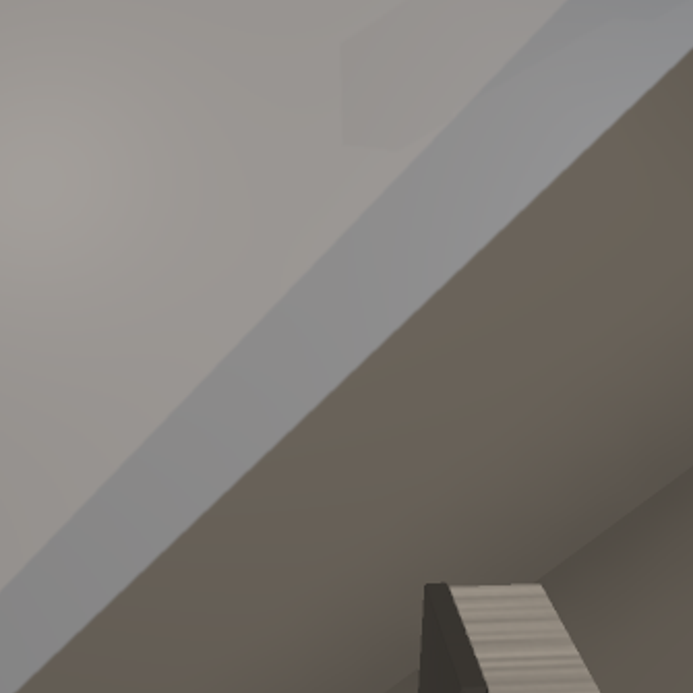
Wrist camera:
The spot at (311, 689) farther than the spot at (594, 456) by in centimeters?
3.6 centimetres
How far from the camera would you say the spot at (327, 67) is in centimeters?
18.0 centimetres
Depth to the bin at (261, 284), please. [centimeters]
20.0 centimetres
